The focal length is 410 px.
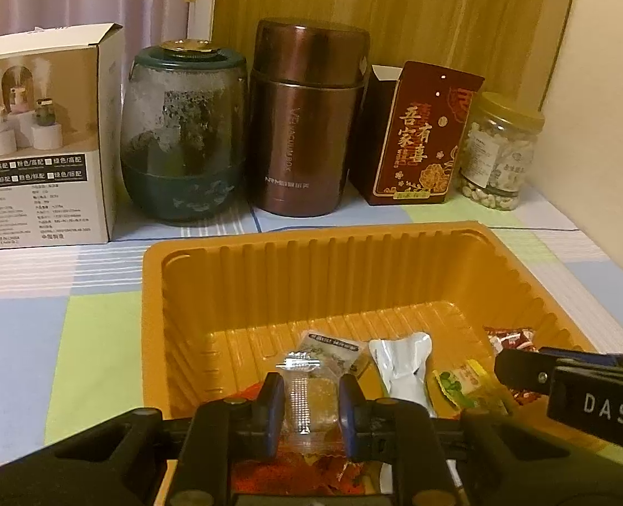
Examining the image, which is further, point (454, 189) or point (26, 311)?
point (454, 189)

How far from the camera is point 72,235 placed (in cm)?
33.4

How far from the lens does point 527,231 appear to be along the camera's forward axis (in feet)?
1.601

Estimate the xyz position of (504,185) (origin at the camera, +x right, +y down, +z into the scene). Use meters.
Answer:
(0.251, -0.092, 0.499)

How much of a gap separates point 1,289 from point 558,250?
23.86 inches

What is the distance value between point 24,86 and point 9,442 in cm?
25.4

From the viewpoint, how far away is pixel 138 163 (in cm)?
35.3

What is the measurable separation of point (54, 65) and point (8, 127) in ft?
0.213

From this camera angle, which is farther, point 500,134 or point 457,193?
point 457,193

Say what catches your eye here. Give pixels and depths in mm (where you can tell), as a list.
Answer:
- glass jar (183, 136)
- brown canister (305, 119): 380 mm
- orange tray (158, 286): 231 mm
- clear-wrapped candy (305, 402)
- white box (39, 147): 279 mm
- checked tabletop (20, 352): 237 mm

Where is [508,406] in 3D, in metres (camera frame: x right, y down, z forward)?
(0.137, 0.104, 0.250)

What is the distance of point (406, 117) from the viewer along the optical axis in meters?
0.412

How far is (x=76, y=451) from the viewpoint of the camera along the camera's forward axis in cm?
6.8

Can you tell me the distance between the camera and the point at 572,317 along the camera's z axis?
360 mm

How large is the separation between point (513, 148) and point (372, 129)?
7.53 inches

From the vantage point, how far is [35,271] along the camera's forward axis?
1.000 feet

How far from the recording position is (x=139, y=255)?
0.345 m

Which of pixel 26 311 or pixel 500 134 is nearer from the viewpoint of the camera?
pixel 26 311
